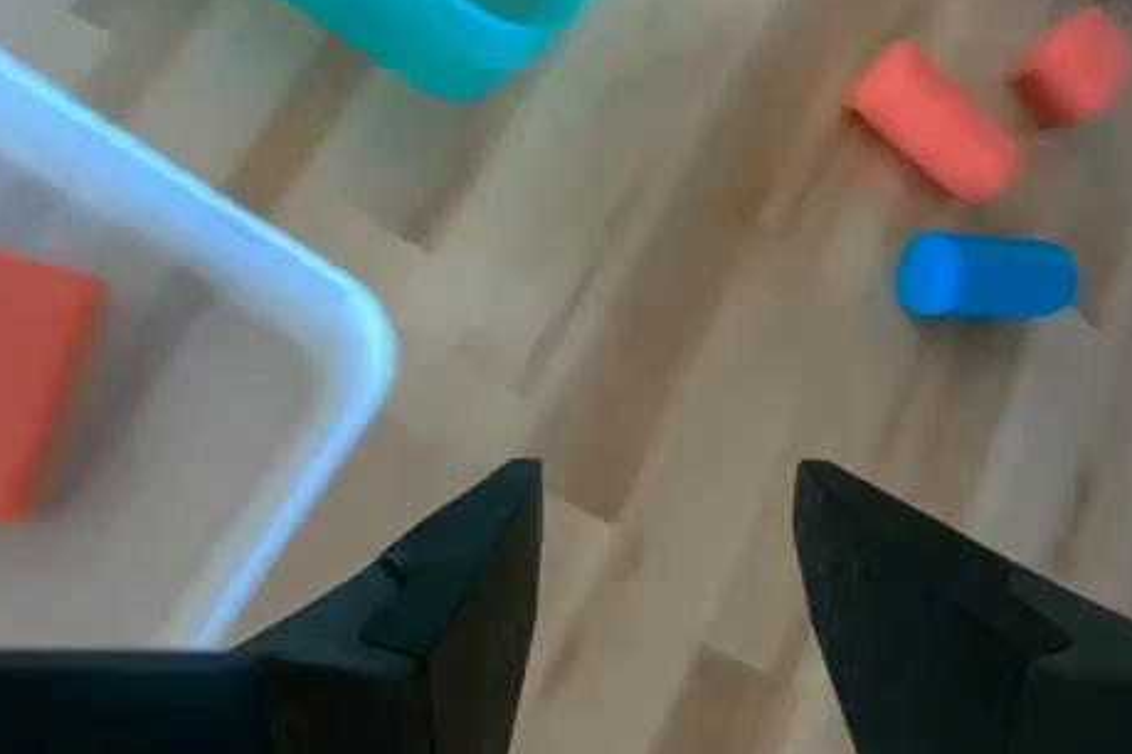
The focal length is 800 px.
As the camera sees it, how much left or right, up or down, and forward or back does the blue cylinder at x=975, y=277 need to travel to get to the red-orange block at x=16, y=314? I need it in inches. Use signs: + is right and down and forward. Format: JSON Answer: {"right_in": -10.5, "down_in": 0.8, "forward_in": -3.9}
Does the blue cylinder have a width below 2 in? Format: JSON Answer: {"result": true}
